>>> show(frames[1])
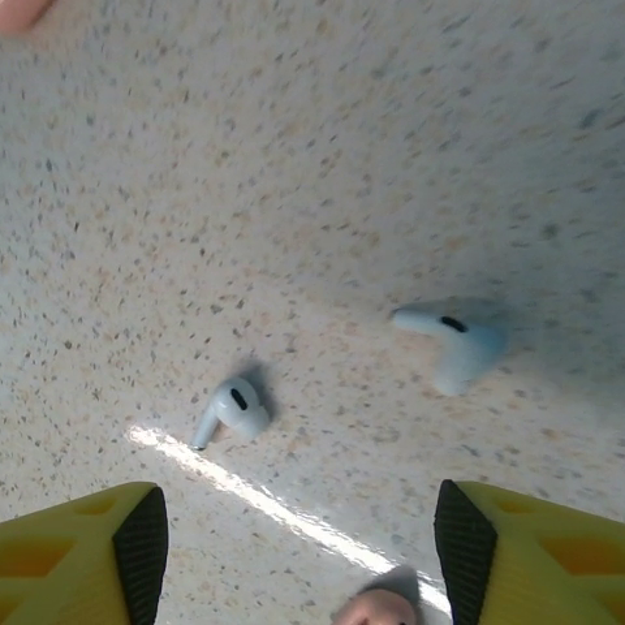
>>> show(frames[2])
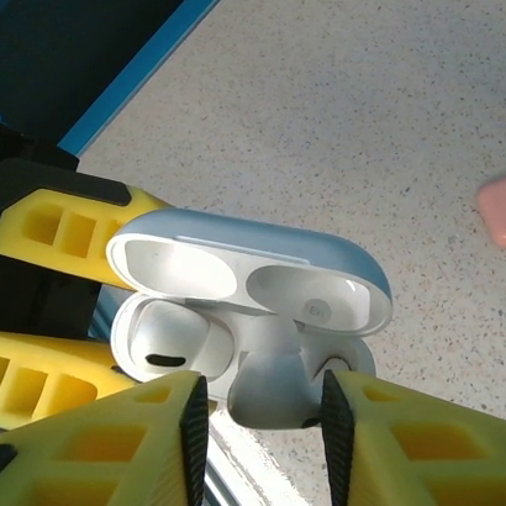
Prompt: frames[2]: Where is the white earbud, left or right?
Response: left

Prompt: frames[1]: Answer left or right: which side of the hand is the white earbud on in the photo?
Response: right

